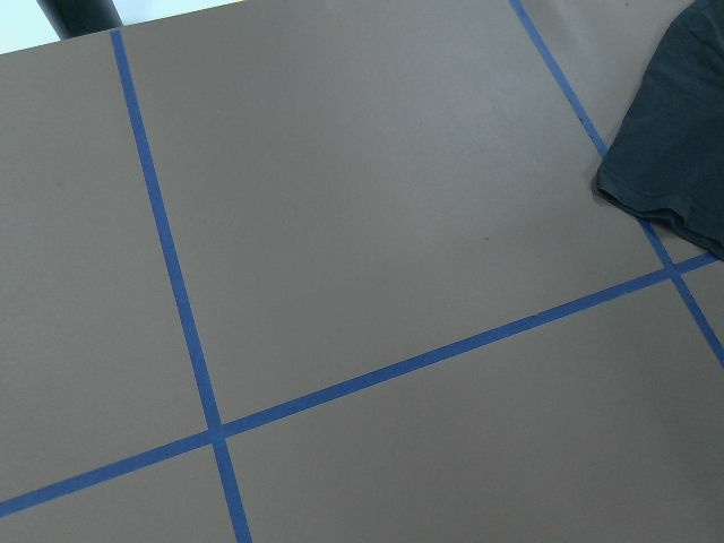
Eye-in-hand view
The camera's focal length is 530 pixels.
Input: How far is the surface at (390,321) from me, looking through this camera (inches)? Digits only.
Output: 16.8
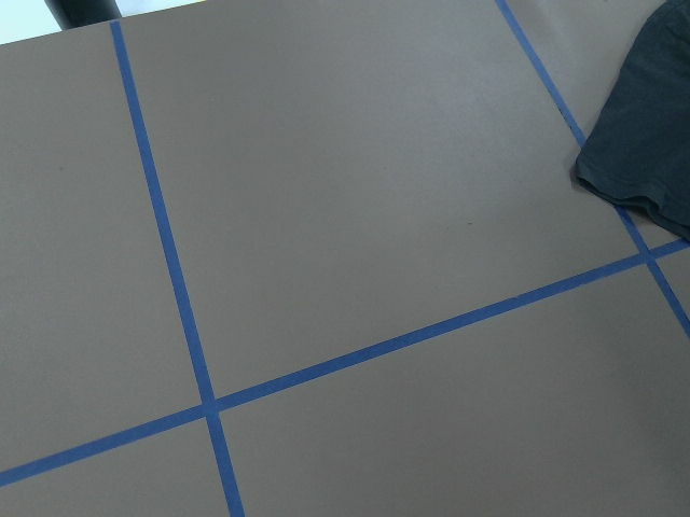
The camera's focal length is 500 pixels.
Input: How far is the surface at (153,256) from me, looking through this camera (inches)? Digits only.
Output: 16.8
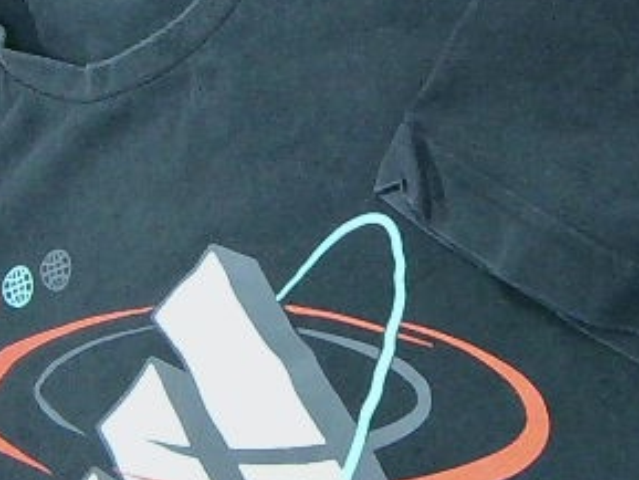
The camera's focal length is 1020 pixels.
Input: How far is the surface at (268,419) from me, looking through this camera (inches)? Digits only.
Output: 14.4
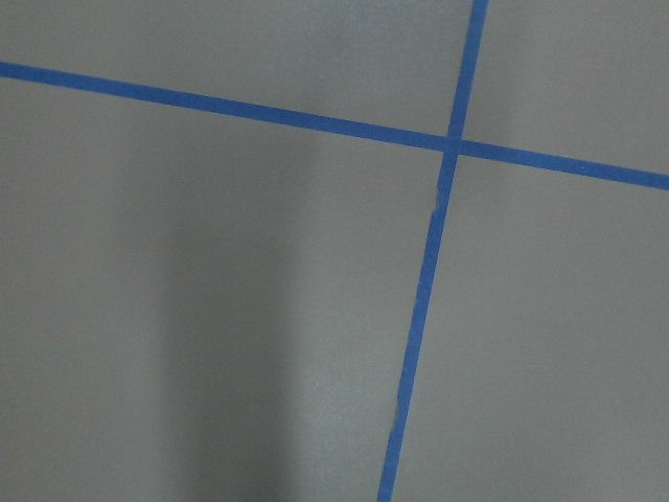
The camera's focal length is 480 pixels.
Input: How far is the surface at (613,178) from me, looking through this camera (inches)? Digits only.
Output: 13.0
